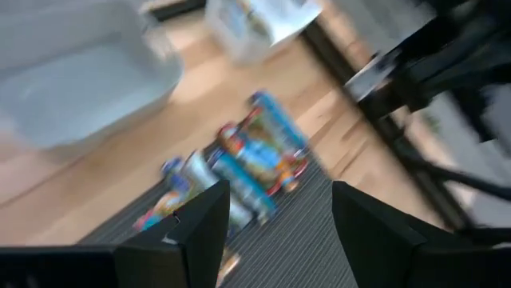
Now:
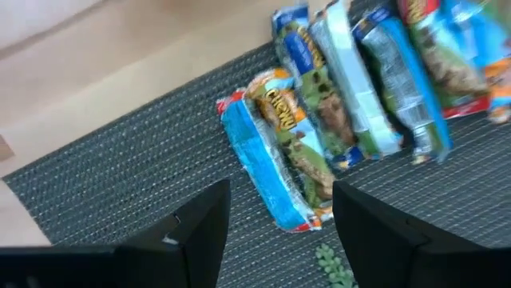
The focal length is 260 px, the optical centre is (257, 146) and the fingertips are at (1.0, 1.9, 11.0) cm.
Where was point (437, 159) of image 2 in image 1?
[271, 218]
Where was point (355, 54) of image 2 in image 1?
[211, 176]
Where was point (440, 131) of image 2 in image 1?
[266, 203]
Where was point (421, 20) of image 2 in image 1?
[238, 152]
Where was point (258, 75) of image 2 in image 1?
[159, 199]
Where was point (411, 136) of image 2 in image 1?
[253, 210]
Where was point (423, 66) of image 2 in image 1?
[246, 173]
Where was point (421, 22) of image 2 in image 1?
[238, 153]
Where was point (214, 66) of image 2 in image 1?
[131, 200]
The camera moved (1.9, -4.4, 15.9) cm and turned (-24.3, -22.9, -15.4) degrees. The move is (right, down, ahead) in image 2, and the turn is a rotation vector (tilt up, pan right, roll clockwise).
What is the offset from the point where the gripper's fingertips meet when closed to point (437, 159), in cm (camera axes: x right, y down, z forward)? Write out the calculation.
Match in image 1: (271, 218)
Lens distortion: small
Without the rotation = (271, 218) rotated by (24.3, 22.9, 15.4) degrees = (375, 123)
Disparity in x = 375 - 437 = -62 px
Pixels from centre = 375 - 257 = 118 px
Depth = (focal length * move right - pixels from centre * move ahead) / disparity = (260 * 1.9 - 118 * 15.9) / (-62) = (494 - 1876.2) / (-62) = -1382.2 / (-62) = 22.3 cm
Right of the camera ≈ 15.6 cm
Down from the camera ≈ 1.2 cm
From the fingertips = (right, down, depth) - fingertips = (15.6, 1.2, 22.3) - (1.0, 1.9, 11.0) = (14.6, -0.7, 11.3) cm
Between the fingers? no
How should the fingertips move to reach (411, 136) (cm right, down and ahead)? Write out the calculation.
Match in image 1: (253, 210)
Lens distortion: small
Without the rotation = (253, 210) rotated by (24.3, 22.9, 15.4) degrees = (359, 110)
Disparity in x = 359 - 411 = -52 px
Pixels from centre = 359 - 257 = 102 px
Depth = (focal length * move right - pixels from centre * move ahead) / disparity = (260 * 1.9 - 102 * 15.9) / (-52) = (494 - 1621.8) / (-52) = -1127.8 / (-52) = 21.7 cm
Right of the camera ≈ 13.0 cm
Down from the camera ≈ -0.8 cm
From the fingertips = (right, down, depth) - fingertips = (13.0, -0.8, 21.7) - (1.0, 1.9, 11.0) = (12.0, -2.7, 10.7) cm
Between the fingers? no
